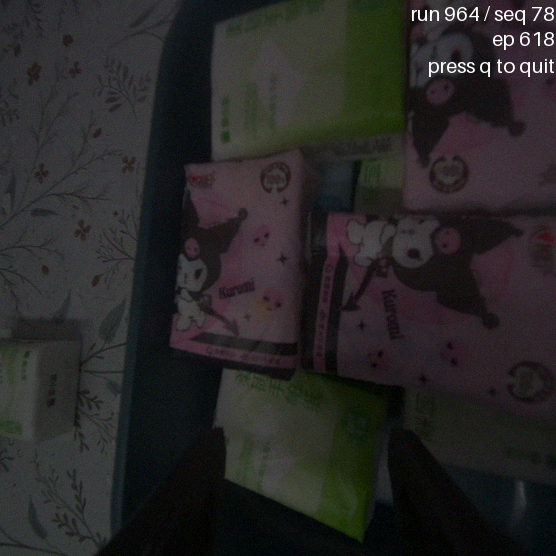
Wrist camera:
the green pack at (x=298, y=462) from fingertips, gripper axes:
left 0.003 m, then down 0.032 m, then forward 0.017 m
